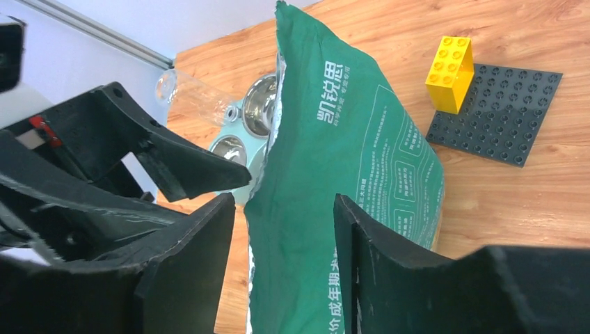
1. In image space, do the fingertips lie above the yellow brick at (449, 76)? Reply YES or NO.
NO.
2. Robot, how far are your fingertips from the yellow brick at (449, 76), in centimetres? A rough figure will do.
Straight-line range from the fingertips to the yellow brick at (449, 76): 31 cm.
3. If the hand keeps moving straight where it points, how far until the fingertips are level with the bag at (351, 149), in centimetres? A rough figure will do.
The remaining forward travel before the fingers are even with the bag at (351, 149) is 5 cm.
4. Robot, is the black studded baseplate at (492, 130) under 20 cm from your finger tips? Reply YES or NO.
NO
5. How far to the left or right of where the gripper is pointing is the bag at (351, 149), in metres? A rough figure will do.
I need to move sideways to line up with the bag at (351, 149), and the move is 0.04 m right.
